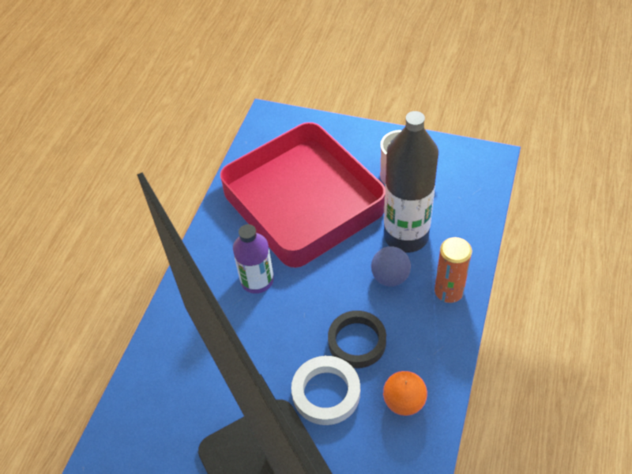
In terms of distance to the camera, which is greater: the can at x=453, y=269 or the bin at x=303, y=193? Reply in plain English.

Of the can at x=453, y=269 and the bin at x=303, y=193, the one with the larger depth is the bin.

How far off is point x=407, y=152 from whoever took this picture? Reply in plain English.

The depth of point x=407, y=152 is 4.0 ft.

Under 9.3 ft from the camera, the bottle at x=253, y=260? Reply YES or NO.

YES

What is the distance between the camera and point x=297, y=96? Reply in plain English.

From the lens, point x=297, y=96 is about 9.0 ft away.

